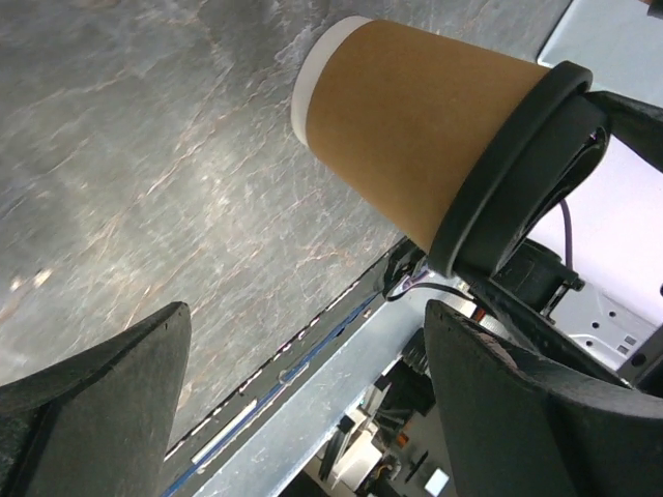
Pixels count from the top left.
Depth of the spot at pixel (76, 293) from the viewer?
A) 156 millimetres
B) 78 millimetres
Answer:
A)
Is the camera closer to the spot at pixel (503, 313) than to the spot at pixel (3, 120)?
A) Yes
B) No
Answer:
B)
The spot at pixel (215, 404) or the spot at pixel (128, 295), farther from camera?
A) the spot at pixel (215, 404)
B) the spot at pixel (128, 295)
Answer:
A)
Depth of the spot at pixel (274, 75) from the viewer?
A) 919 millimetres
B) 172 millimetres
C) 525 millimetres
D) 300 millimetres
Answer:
B)
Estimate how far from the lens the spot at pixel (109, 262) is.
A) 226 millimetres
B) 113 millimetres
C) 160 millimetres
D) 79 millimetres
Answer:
C)
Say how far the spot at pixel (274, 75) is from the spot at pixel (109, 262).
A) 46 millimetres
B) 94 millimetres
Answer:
B)
